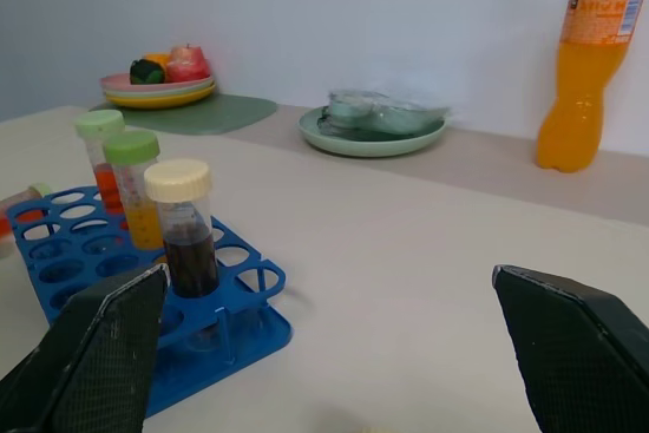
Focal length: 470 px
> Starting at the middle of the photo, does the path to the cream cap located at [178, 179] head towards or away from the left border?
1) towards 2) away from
1
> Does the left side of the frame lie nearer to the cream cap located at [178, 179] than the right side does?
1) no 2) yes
2
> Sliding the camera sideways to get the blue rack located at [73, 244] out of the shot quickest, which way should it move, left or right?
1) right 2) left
1
